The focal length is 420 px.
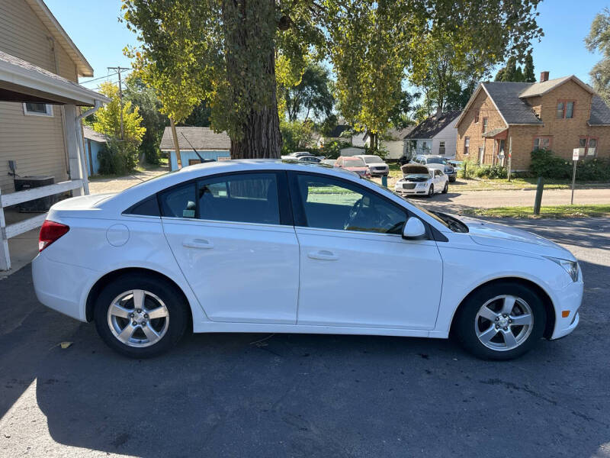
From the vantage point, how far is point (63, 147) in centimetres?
1491

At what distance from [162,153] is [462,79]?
130ft

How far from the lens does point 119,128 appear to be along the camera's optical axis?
37.7 meters

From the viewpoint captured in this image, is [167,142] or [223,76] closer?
[223,76]

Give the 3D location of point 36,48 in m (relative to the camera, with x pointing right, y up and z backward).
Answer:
(-8.40, 5.64, -13.15)

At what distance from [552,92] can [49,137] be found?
3304cm

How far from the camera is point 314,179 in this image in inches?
144

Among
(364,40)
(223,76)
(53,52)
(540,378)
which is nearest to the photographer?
(540,378)

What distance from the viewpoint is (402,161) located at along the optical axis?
48.4 metres

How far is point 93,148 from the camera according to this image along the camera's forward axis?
32438 mm

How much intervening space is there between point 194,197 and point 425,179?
61.7ft

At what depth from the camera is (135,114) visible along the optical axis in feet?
125

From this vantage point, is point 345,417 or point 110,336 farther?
point 110,336

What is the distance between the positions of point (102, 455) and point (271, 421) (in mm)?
1034

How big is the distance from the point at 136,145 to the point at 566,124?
36.2m

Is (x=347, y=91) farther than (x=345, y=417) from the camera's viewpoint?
Yes

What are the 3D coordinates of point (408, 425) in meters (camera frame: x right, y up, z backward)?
(0.69, -1.32, -2.83)

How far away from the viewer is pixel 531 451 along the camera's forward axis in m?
2.60

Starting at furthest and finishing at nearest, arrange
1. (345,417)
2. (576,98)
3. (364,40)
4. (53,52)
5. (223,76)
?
1. (576,98)
2. (53,52)
3. (364,40)
4. (223,76)
5. (345,417)

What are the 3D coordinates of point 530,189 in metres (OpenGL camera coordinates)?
(13.46, 2.35, -25.12)

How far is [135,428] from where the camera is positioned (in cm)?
275

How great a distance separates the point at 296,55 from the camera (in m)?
11.4

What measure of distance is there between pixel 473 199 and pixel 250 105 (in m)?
15.3
